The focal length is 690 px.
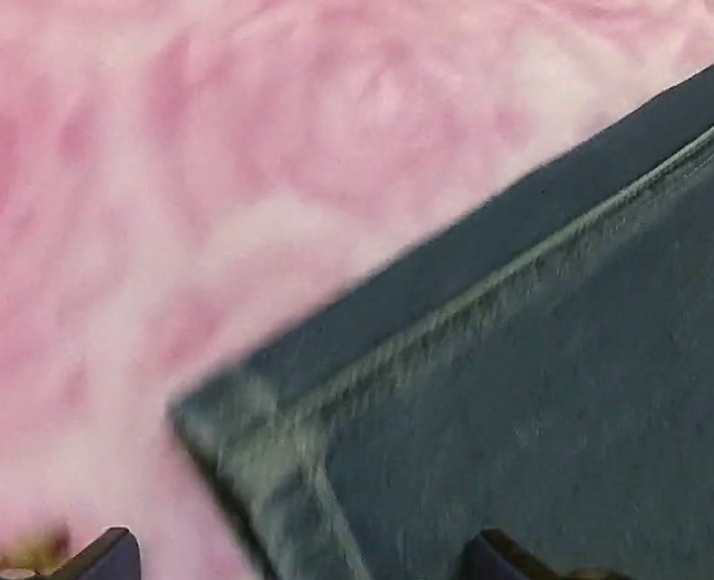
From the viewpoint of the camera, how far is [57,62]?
0.194 metres

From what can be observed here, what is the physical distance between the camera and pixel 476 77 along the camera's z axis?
0.222m

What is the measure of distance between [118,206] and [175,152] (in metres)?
0.023

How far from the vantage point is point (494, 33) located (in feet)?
0.747

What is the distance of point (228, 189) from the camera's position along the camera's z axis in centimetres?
19.5

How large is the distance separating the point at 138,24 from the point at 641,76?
0.181 metres

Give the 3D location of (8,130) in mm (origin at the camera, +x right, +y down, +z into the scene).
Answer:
(-103, -52, 184)

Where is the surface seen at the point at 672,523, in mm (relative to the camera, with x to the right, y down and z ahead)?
(105, 73, 198)

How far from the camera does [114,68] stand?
197 millimetres

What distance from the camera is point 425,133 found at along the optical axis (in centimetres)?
21.2

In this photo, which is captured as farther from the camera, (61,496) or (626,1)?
(626,1)

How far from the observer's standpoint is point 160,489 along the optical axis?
0.567 ft

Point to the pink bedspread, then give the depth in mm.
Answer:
(136, 155), 191 mm

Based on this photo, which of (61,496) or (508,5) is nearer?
(61,496)

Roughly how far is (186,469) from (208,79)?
0.117 meters

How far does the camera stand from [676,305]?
0.702ft
